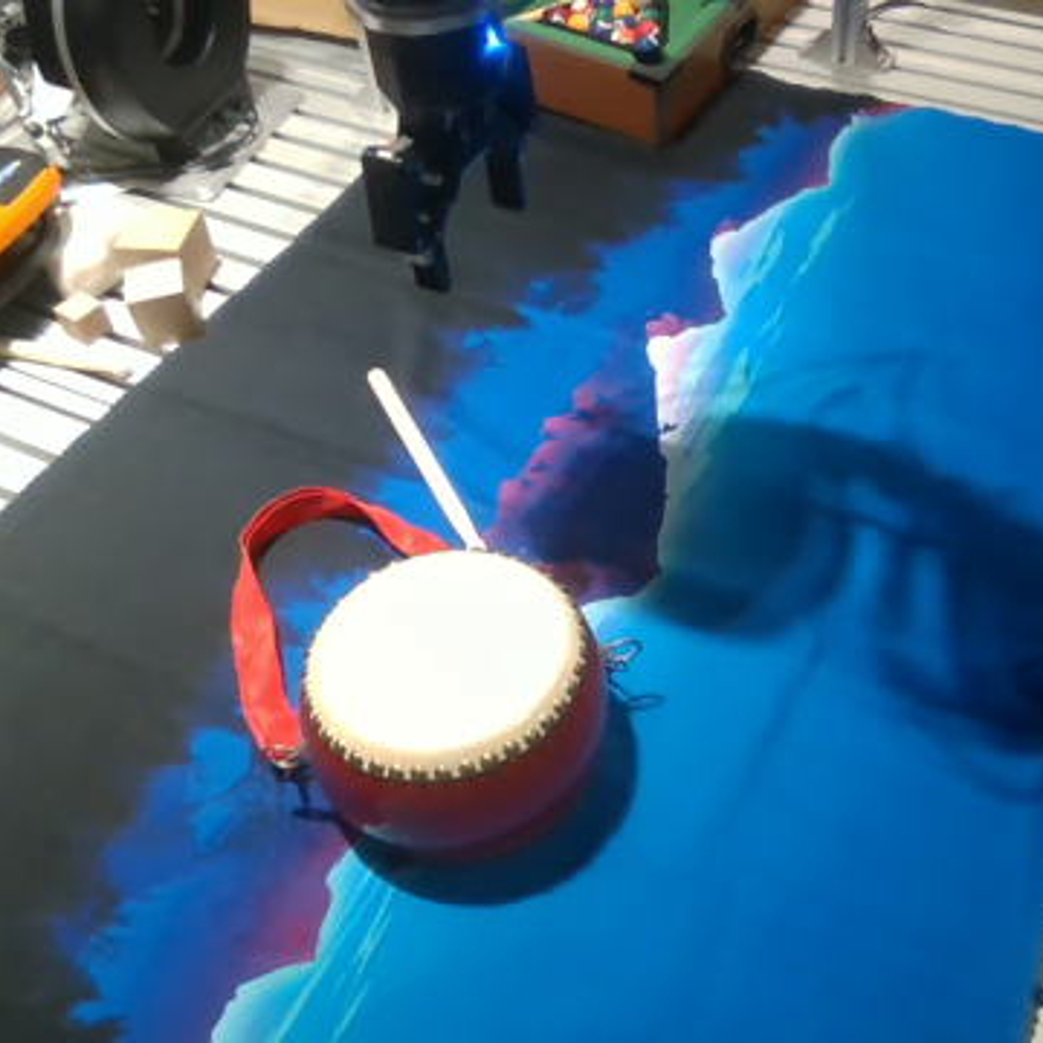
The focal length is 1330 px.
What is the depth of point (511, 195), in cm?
84.7
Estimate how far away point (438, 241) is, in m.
0.773
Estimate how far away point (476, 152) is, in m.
0.779
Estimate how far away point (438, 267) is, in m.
0.786
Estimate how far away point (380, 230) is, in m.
0.749
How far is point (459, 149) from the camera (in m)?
0.747
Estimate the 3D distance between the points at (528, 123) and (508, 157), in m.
0.024
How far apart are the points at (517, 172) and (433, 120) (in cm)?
10.7
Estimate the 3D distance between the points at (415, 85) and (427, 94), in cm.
0.7
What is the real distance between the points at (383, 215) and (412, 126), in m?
0.052
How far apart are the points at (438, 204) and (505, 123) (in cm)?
7.2
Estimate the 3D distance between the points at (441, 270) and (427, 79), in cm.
11.8
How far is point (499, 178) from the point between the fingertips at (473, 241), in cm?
4.6
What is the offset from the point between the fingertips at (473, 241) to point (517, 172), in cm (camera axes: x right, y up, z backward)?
2.7, 4.3, 0.0
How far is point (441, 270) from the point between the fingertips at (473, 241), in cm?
5.3
